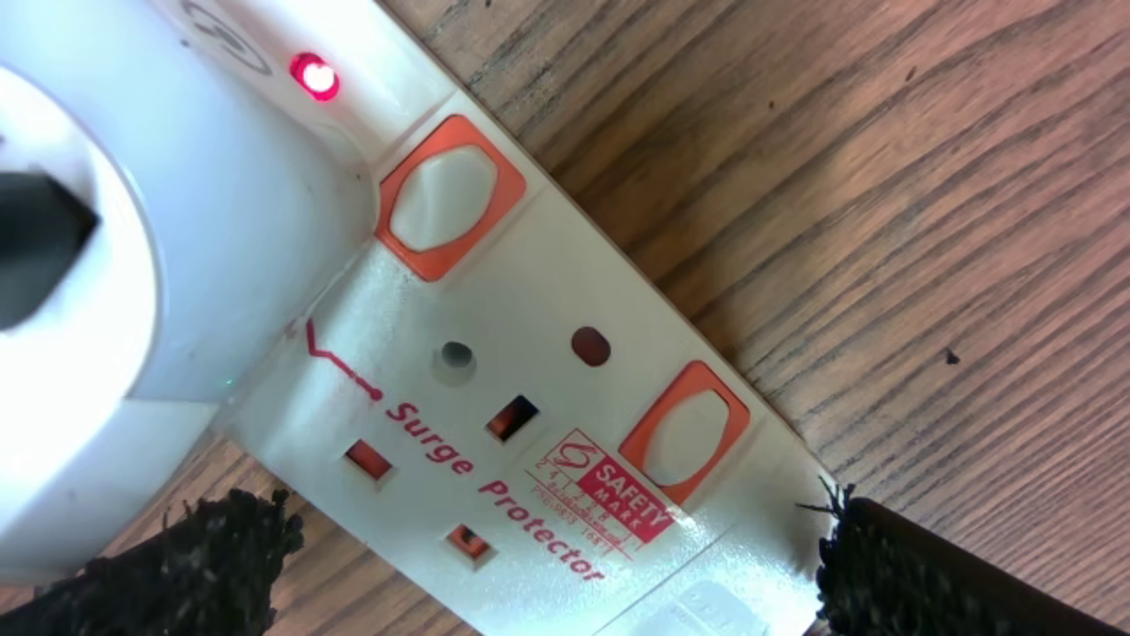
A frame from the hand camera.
Width across the orange switch, please. (Unit: metres) Just the number. 0.021
what is distance between the white plug located at (124, 265) and the orange switch located at (451, 196)
(Unit: metres) Just the number. 0.043
Which is the more faraway one, the white plug or the orange switch? orange switch
Work out how far the socket is from the camera's viewpoint. (Unit: metres) Just the number. 0.090
